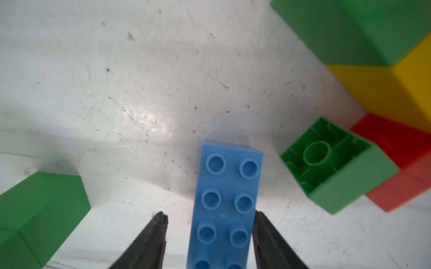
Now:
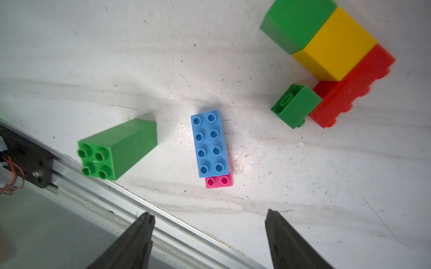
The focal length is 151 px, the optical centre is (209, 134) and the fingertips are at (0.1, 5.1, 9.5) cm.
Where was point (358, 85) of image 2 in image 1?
out of view
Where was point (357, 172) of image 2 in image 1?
[389, 230]
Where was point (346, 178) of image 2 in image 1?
[373, 236]
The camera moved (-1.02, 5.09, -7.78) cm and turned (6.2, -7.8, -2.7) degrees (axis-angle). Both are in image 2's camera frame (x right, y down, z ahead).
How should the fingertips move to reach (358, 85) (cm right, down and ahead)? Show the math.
Same point in image 1: out of view, so can't triangulate
Depth by eye ≈ 11.9 cm
Right of the camera ≈ 11.8 cm
Down from the camera ≈ -3.6 cm
Offset = (right, down, depth) − fingertips = (11.8, -3.6, 11.9) − (0.1, 5.1, 9.5) = (11.7, -8.7, 2.4) cm
Would closing now pinch that exact spot? no
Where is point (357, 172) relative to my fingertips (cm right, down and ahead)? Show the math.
Same point in image 1: (389, 230)
Lens distortion: small
Without the rotation = (389, 230) rotated by (-6.2, 7.8, 2.7) degrees = (465, 292)
Disparity in y = 292 − 172 = 120 px
Pixels from centre = 292 − 134 = 158 px
Depth = (focal length × move down − pixels from centre × move ahead) ÷ disparity = (151 × 5.09 − 158 × (-7.78)) ÷ 120 = (768.59 − (-1229.24)) ÷ 120 = 1997.83 ÷ 120 = 16.6 cm
Right of the camera ≈ 16.3 cm
Down from the camera ≈ 3.9 cm
Offset = (right, down, depth) − fingertips = (16.3, 3.9, 16.6) − (0.1, 5.1, 9.5) = (16.2, -1.2, 7.1) cm
Would closing now pinch that exact spot? no
